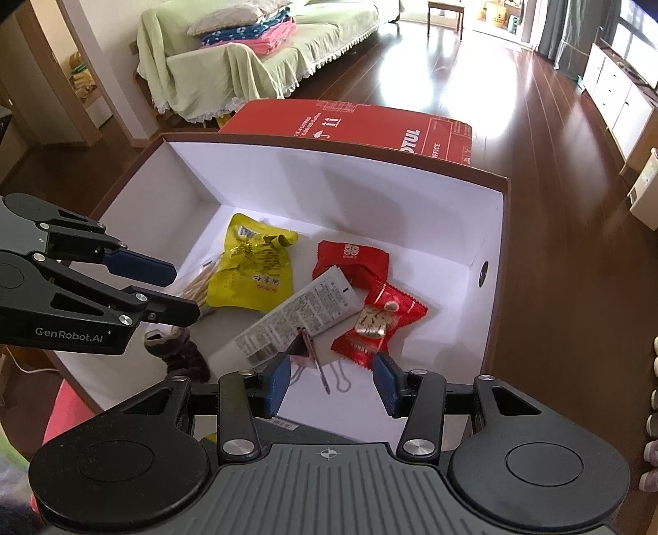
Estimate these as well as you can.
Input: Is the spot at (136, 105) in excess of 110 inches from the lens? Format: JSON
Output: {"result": false}
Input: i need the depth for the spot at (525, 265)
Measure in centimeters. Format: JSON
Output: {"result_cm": 100.8}
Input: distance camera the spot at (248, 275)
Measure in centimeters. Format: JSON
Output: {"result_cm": 28.8}
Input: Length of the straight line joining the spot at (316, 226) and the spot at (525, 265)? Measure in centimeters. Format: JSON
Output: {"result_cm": 103.2}
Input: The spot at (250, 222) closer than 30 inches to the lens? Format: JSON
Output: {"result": true}
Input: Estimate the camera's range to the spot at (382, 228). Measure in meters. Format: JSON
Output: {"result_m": 0.284}
